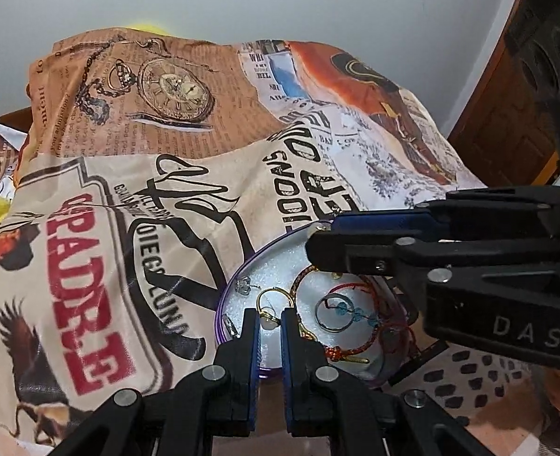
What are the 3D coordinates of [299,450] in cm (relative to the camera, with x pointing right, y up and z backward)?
(1.1, -11.4, -11.5)

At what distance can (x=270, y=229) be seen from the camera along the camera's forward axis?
199 mm

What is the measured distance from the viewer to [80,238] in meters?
0.151

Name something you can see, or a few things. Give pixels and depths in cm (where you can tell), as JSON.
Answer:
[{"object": "printed cloth", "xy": [108, 225], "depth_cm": 16.7}, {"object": "pale bead", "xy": [272, 304], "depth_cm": 14.8}, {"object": "round tray", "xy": [225, 293]}]

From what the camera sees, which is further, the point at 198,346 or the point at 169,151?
the point at 169,151

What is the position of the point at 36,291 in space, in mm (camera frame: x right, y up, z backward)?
(-140, -34, -117)

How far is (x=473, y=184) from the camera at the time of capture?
34.7cm

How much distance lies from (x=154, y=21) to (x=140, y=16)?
6.8 cm

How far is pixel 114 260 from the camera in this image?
152 millimetres

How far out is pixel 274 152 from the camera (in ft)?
0.834

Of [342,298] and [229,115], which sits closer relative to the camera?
[342,298]

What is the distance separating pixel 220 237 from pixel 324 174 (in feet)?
0.438

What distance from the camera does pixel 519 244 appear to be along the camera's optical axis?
0.227ft

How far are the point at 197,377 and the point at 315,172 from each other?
0.727 feet

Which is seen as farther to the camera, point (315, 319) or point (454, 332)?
point (315, 319)

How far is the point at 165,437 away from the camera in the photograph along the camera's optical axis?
0.049 meters

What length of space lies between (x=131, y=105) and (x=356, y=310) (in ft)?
1.164

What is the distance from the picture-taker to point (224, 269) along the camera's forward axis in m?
0.169
